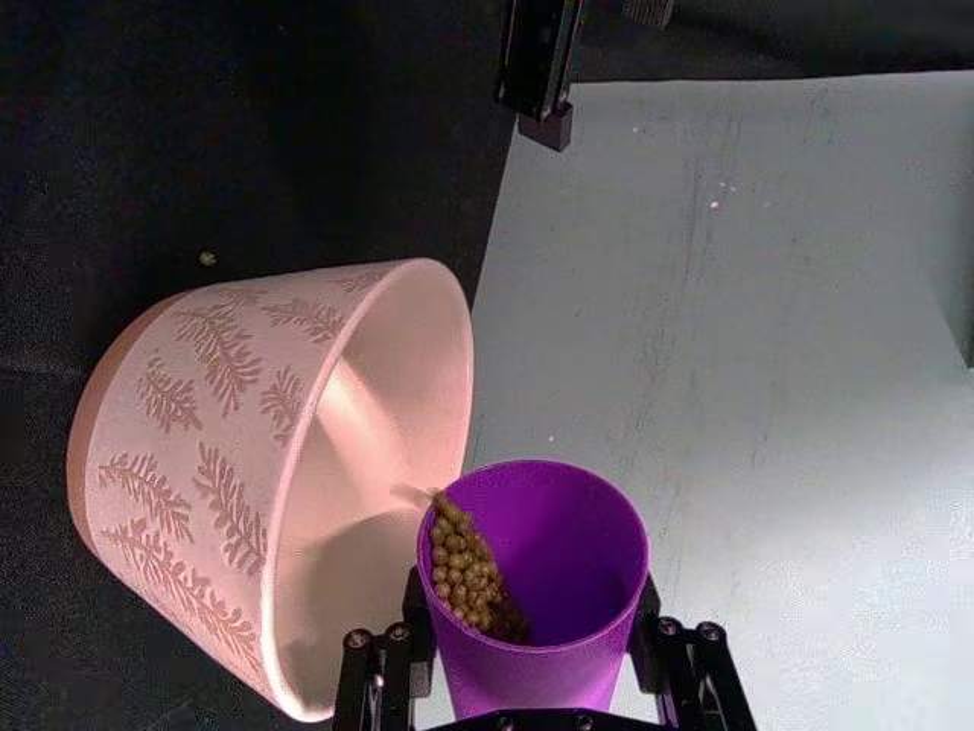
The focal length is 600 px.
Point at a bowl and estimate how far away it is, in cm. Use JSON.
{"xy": [230, 456], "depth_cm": 12.8}
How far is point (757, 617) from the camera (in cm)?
66.4
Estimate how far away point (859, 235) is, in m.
0.693
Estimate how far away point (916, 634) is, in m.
0.626
